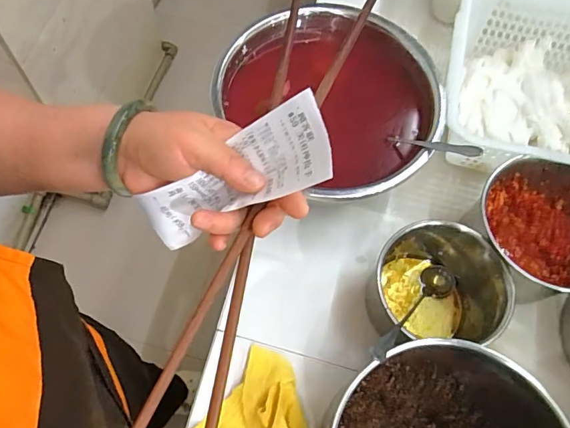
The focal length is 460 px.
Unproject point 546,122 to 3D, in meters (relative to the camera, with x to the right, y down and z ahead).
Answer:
(0.365, -0.127, 0.689)

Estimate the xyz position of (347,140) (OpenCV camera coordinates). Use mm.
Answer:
(84, -101, 647)

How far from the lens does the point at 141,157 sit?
306mm

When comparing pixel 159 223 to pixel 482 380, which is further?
pixel 482 380

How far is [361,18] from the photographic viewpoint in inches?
13.55

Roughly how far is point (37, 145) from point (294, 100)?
19.2 cm

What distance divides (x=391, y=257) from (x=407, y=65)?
24.6 cm

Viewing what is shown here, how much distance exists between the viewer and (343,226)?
1.992 feet

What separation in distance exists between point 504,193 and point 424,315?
186 mm

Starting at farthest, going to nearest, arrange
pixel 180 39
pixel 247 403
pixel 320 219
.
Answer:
1. pixel 180 39
2. pixel 320 219
3. pixel 247 403

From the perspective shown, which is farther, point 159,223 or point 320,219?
point 320,219

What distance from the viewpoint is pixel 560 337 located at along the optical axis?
1.903 ft

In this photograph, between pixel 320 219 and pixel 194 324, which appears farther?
pixel 320 219

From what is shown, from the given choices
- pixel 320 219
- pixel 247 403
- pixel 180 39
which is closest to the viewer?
pixel 247 403

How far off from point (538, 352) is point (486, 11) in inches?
18.29

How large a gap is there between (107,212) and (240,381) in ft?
3.342

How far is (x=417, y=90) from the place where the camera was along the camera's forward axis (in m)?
0.615

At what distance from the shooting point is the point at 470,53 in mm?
721

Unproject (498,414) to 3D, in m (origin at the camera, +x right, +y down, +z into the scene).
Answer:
(0.226, 0.215, 0.498)

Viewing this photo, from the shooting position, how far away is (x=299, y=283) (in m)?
0.576

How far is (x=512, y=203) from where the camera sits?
0.620m

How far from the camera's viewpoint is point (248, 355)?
0.524 metres

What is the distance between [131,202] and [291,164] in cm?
120.4
